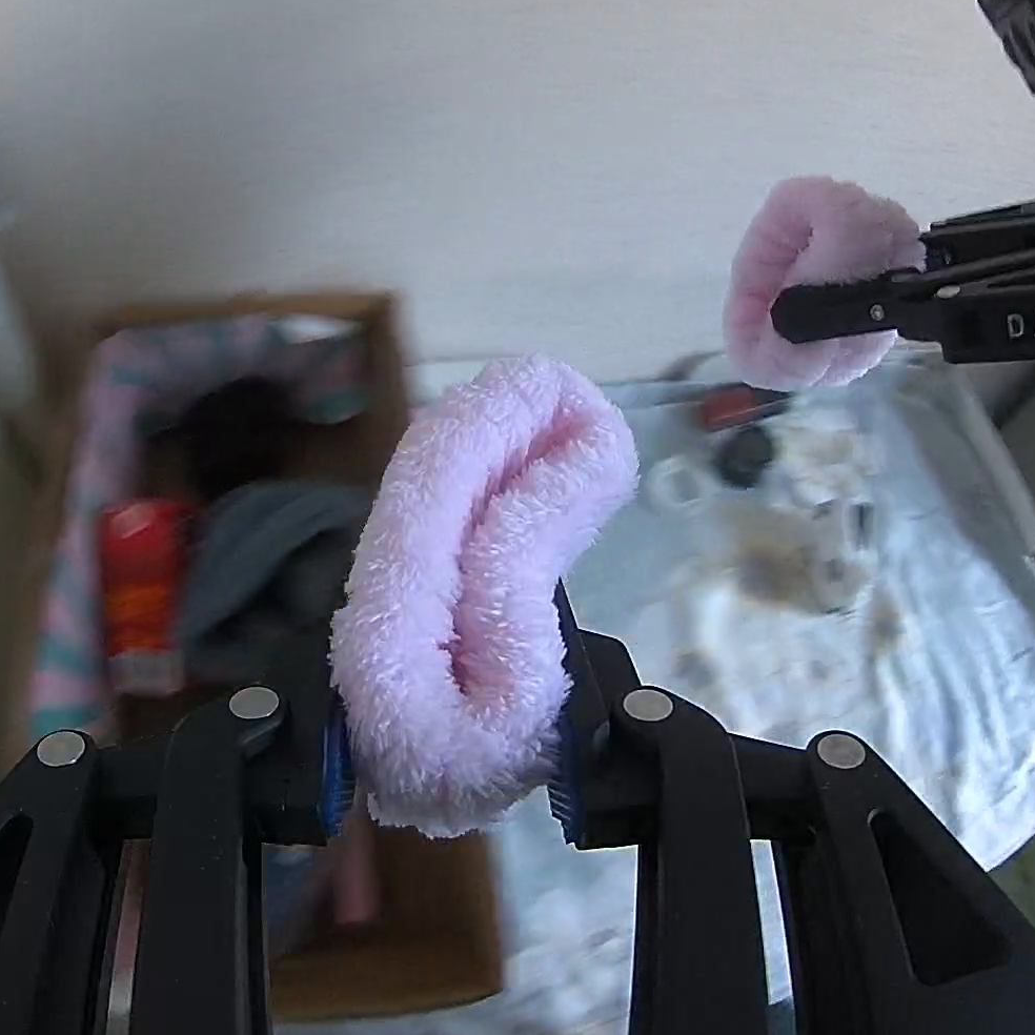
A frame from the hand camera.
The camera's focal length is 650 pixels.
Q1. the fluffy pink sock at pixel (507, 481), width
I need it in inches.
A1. 1.3

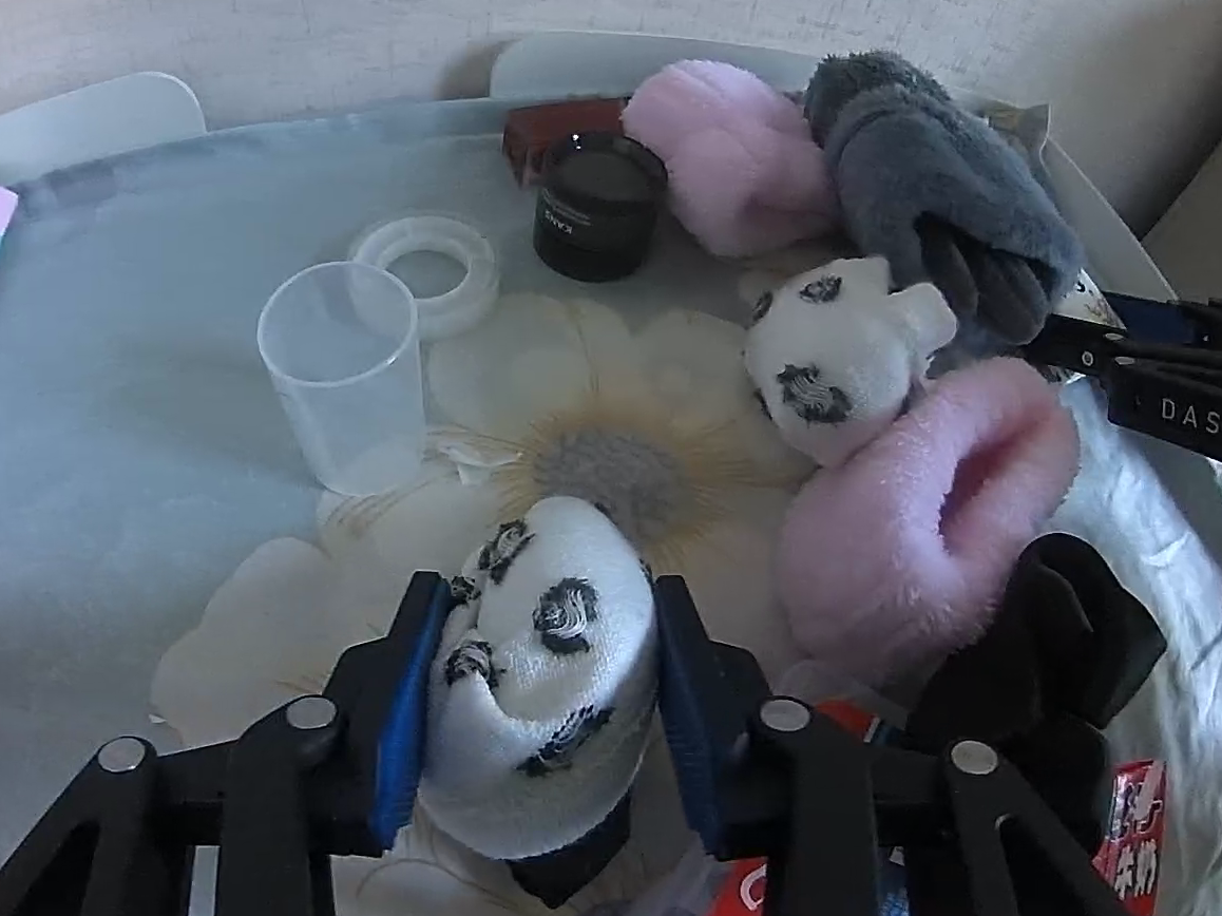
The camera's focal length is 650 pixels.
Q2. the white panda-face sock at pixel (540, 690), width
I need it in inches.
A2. 1.4

